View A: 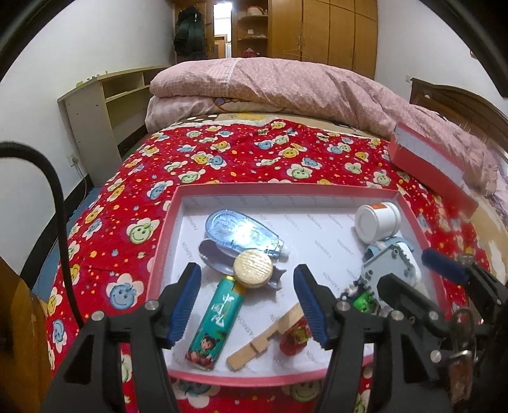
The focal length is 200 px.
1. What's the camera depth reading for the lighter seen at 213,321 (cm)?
13.1
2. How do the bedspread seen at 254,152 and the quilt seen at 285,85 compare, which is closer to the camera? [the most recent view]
bedspread
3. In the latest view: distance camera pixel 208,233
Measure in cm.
18.1
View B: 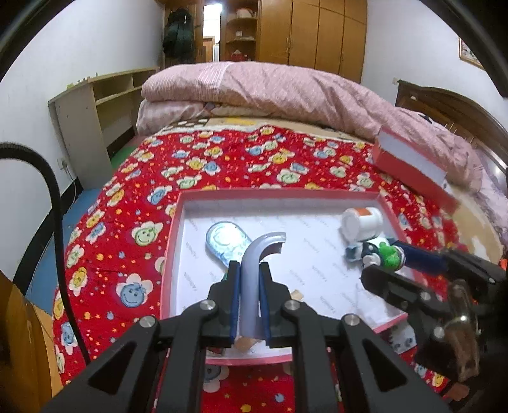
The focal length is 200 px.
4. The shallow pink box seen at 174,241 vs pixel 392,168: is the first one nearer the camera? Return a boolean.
True
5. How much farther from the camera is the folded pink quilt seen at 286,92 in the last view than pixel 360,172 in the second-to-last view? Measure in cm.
27.7
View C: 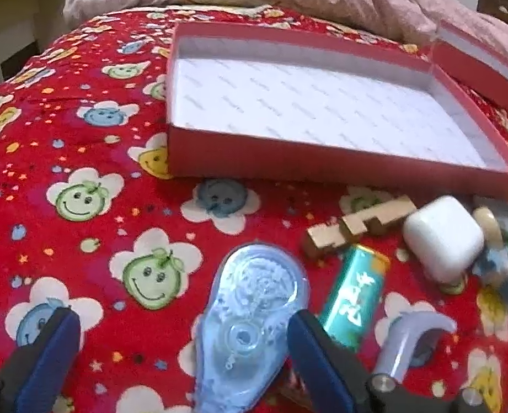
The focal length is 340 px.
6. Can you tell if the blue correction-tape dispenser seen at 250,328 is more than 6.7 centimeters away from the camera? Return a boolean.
True
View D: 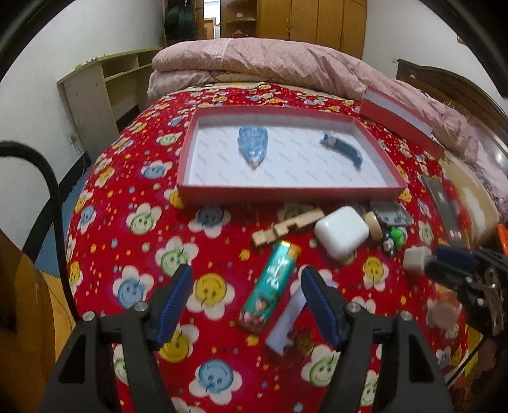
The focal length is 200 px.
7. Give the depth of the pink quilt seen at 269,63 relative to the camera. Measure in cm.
57.7
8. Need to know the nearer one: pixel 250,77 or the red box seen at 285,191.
red box seen at 285,191
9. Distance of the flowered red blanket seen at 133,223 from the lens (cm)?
18.1
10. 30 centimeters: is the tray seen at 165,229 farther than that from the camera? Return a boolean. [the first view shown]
False
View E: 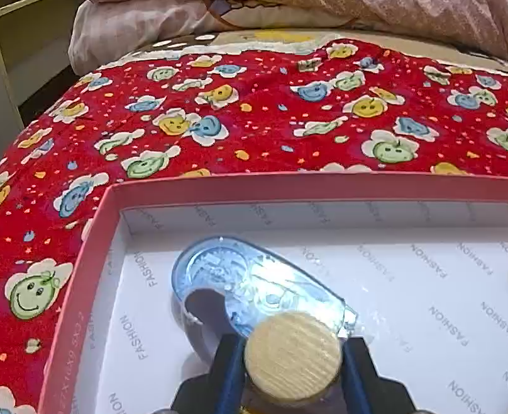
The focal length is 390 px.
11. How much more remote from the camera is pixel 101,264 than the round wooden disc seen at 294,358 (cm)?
4.7
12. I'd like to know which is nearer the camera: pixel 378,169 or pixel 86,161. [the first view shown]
pixel 378,169
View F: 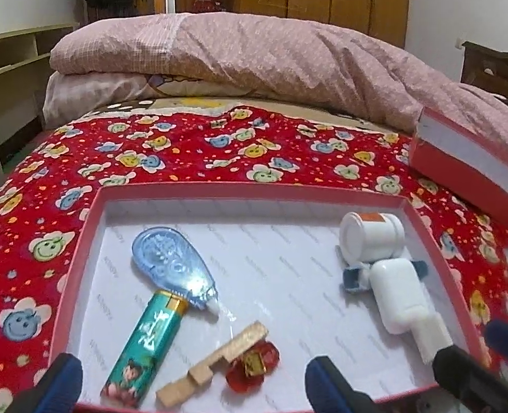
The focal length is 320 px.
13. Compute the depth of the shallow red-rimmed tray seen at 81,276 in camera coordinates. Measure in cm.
18.3
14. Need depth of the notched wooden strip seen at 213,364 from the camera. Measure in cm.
16.2
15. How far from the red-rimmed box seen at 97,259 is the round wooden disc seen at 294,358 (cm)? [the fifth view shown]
9.3
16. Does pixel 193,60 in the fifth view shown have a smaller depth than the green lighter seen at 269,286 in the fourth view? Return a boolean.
False
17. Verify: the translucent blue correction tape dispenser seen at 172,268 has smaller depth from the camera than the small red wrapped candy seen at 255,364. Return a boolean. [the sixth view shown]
False
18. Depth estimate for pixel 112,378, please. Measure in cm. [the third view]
10.6
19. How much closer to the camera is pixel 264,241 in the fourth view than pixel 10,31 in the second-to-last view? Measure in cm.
98.6
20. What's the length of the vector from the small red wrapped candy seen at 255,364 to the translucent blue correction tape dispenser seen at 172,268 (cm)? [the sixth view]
8.7
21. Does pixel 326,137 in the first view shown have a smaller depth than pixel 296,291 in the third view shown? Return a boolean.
False
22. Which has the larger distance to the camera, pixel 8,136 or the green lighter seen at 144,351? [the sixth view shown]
pixel 8,136
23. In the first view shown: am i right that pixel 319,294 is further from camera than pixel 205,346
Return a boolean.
False
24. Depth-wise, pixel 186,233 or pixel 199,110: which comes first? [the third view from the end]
pixel 186,233
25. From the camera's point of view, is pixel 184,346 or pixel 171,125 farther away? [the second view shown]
pixel 171,125
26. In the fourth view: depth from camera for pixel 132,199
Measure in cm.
19.8
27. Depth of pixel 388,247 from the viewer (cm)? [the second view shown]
11.5
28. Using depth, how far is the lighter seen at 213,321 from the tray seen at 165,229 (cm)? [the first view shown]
8.8
